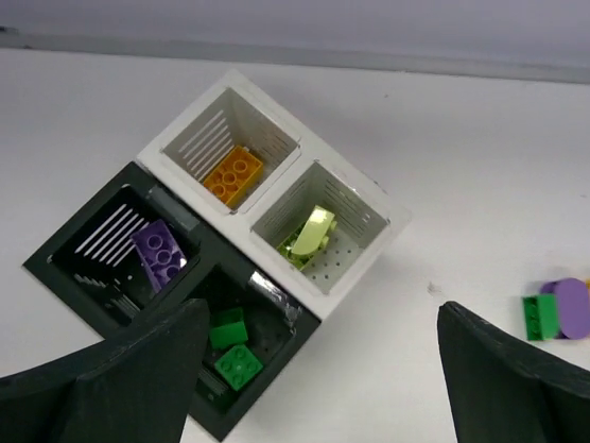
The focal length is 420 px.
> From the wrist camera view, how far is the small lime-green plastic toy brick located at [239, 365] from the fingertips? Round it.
24 centimeters
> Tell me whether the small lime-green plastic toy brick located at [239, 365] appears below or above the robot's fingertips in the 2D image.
Below
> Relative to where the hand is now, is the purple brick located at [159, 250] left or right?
Left
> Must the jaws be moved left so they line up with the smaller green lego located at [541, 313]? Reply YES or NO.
NO
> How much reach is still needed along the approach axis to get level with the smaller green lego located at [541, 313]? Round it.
14 centimeters
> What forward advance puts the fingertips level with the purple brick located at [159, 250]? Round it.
16 centimeters
